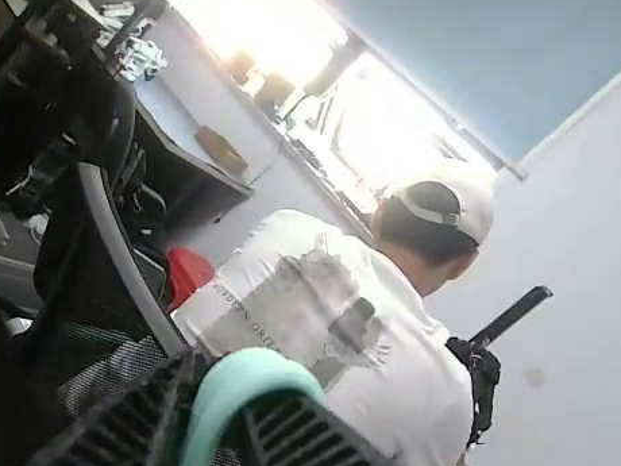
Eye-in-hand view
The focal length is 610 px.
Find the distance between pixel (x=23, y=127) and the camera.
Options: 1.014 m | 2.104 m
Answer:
2.104 m
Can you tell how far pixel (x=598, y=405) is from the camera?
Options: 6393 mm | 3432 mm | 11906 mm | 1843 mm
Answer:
1843 mm
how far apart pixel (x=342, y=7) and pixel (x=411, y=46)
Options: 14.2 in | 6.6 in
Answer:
14.2 in
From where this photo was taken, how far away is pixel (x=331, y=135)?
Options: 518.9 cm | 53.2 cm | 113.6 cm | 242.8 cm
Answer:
242.8 cm
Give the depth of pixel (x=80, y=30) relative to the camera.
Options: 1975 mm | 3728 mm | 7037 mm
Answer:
1975 mm
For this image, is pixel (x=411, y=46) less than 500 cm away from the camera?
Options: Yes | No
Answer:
Yes
